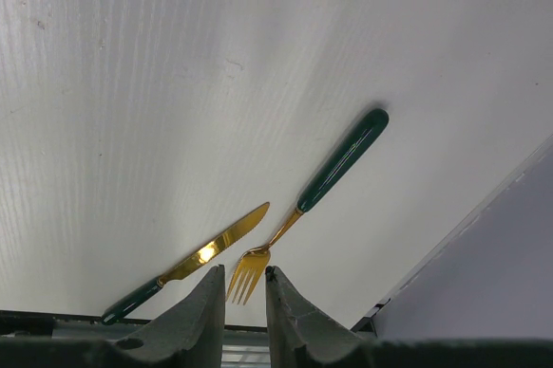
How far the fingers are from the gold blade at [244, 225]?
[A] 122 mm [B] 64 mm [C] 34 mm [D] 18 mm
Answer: A
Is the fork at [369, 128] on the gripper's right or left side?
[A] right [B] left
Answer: A
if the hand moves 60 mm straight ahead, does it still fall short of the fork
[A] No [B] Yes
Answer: B
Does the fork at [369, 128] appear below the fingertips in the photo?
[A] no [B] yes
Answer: A
